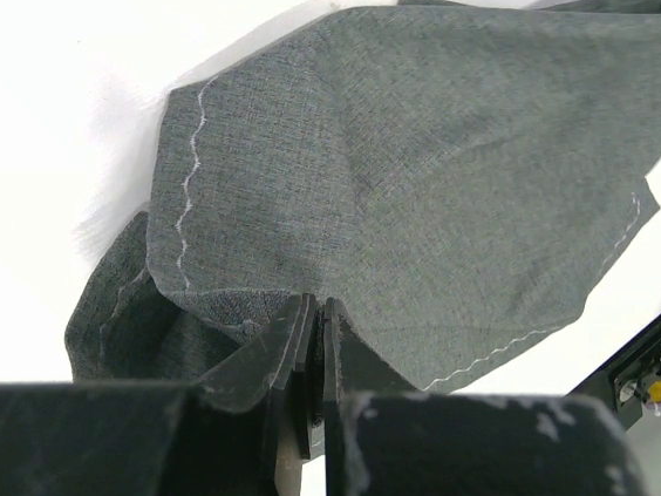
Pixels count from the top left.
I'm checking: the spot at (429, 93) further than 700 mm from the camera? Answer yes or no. no
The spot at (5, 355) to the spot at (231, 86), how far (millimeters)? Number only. 188
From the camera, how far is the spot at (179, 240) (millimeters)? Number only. 231
